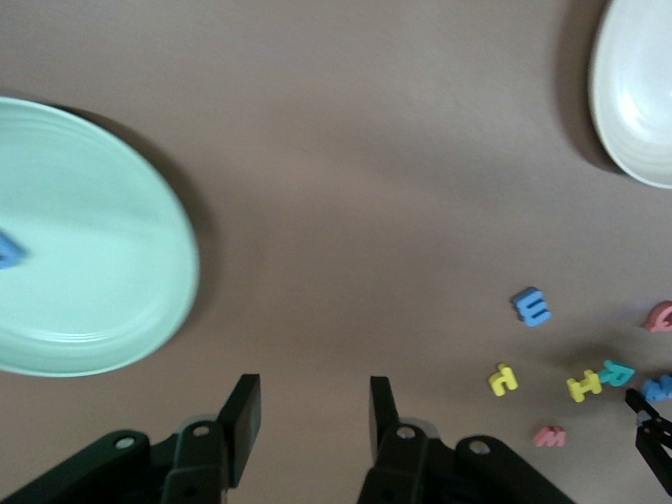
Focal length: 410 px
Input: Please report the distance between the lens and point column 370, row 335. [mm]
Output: The image puts point column 370, row 335 at a depth of 368 mm.
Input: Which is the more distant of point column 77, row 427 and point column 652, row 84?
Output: Depth comparison of point column 77, row 427 and point column 652, row 84: the farther is point column 77, row 427.
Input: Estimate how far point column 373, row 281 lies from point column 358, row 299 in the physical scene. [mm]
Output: Straight-line distance, point column 358, row 299 to point column 373, row 281: 21 mm.
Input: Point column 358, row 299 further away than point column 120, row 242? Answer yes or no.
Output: yes
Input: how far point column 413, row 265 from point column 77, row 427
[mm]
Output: From point column 413, row 265 to point column 77, row 427 it is 335 mm.
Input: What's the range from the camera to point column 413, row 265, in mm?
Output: The image puts point column 413, row 265 at a depth of 343 mm.
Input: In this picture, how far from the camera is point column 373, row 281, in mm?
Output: The scene depth at point column 373, row 281 is 344 mm.
